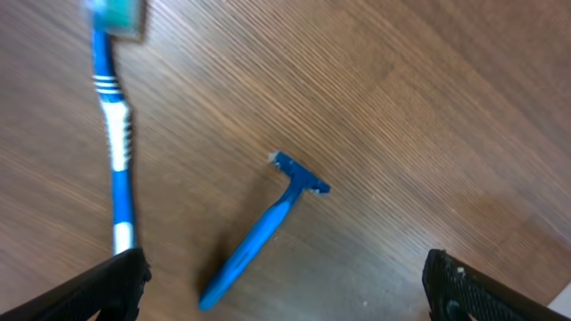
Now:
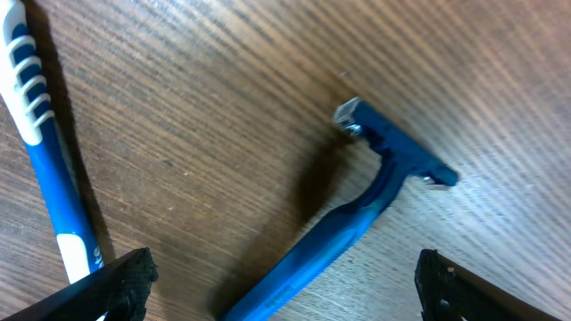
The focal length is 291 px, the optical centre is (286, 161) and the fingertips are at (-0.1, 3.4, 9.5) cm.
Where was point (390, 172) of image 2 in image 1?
[294, 184]
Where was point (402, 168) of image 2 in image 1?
[300, 183]
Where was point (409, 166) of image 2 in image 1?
[304, 182]
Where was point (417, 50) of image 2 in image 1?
[304, 128]
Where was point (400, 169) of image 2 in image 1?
[299, 184]
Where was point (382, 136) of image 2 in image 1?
[290, 168]
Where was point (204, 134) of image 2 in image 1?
[202, 169]
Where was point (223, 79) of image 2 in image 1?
[215, 142]
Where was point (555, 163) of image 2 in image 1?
[382, 184]
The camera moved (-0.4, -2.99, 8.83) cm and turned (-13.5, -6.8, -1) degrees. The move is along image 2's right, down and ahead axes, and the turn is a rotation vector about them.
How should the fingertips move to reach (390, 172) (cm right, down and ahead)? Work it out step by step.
Match in image 1: (294, 184)
Lens distortion: small
Corrected for the turn = (294, 184) rotated by (13.5, 6.8, 1) degrees = (329, 115)
Disparity in x = 329 − 390 = -61 px
Pixels from centre = 329 − 286 = 43 px
Depth = (focal length × move right − pixels from centre × move ahead) ÷ disparity = (291 × (-0.4) − 43 × 8.83) ÷ (-61) = (-116.4 − 379.69) ÷ (-61) = -496.09 ÷ (-61) = 8.1 cm
Right of the camera = (x − centre x) × depth ÷ focal length = (390 − 286) × 8.1 ÷ 291 = 2.9 cm
Down from the camera = (y − centre y) × depth ÷ focal length = (172 − 161) × 8.1 ÷ 291 = 0.3 cm
From the fingertips = (right, down, depth) − fingertips = (2.9, 0.3, 8.1) − (-0.1, 3.4, 9.5) = (3.0, -3.1, -1.4) cm
Would the fingertips close on that exact spot? no
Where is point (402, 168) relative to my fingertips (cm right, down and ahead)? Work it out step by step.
Match in image 1: (300, 183)
Lens distortion: small
Corrected for the turn = (300, 183) rotated by (13.5, 6.8, 1) degrees = (336, 114)
Disparity in x = 336 − 402 = -66 px
Pixels from centre = 336 − 286 = 50 px
Depth = (focal length × move right − pixels from centre × move ahead) ÷ disparity = (291 × (-0.4) − 50 × 8.83) ÷ (-66) = (-116.4 − 441.5) ÷ (-66) = -557.9 ÷ (-66) = 8.5 cm
Right of the camera = (x − centre x) × depth ÷ focal length = (402 − 286) × 8.5 ÷ 291 = 3.4 cm
Down from the camera = (y − centre y) × depth ÷ focal length = (168 − 161) × 8.5 ÷ 291 = 0.2 cm
From the fingertips = (right, down, depth) − fingertips = (3.4, 0.2, 8.5) − (-0.1, 3.4, 9.5) = (3.5, -3.2, -1.0) cm
Would the fingertips close on that exact spot? no
